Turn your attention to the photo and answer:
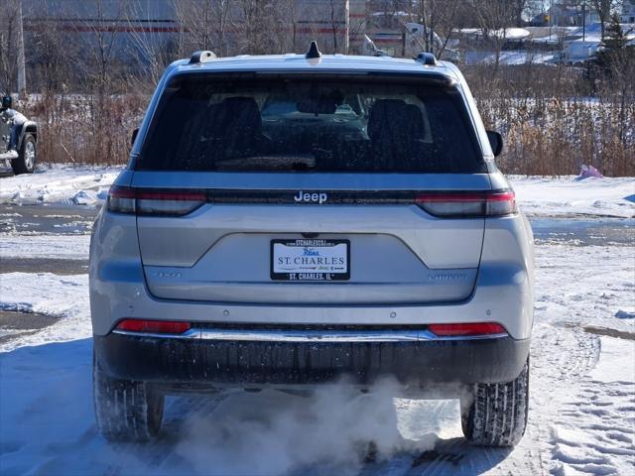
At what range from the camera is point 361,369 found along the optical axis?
13.2ft

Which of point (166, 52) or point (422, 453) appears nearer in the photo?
point (422, 453)

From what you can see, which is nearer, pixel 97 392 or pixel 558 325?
pixel 97 392

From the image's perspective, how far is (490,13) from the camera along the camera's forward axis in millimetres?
30312

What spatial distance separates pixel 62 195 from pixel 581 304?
377 inches

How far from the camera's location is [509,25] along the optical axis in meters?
45.5

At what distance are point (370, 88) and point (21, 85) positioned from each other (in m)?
21.7

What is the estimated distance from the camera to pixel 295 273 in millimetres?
4008

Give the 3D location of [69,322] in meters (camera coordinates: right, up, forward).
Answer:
(-1.89, -0.65, 7.32)

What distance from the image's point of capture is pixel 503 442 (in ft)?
15.4

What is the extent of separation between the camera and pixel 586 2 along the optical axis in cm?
6038

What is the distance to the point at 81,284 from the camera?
8.70 meters

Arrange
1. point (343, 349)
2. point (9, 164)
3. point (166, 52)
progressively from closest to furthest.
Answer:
1. point (343, 349)
2. point (9, 164)
3. point (166, 52)

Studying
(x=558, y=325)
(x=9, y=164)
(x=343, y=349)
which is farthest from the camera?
(x=9, y=164)

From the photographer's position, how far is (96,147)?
65.2ft

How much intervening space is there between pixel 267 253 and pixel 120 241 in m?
0.66

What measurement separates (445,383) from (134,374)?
1346 mm

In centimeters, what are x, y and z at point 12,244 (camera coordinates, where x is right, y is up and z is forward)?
(-349, -7, 1095)

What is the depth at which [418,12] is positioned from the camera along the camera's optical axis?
1002 inches

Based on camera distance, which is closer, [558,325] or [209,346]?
[209,346]

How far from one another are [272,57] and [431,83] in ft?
3.17

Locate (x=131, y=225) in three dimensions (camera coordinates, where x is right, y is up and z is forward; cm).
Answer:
(-80, 5, 411)

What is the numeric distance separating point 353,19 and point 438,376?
2698 centimetres
